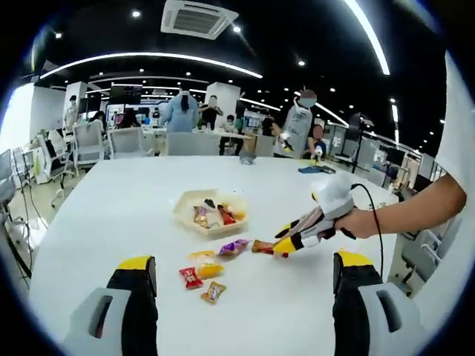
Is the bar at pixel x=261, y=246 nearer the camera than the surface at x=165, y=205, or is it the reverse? the bar at pixel x=261, y=246
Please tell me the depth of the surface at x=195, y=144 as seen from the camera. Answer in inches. 45.5in
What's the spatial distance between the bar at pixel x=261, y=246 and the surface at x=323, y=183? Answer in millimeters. 191mm
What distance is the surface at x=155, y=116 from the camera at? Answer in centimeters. 551.1cm
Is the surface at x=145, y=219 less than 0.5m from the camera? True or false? true
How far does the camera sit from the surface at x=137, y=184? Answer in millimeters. 524mm
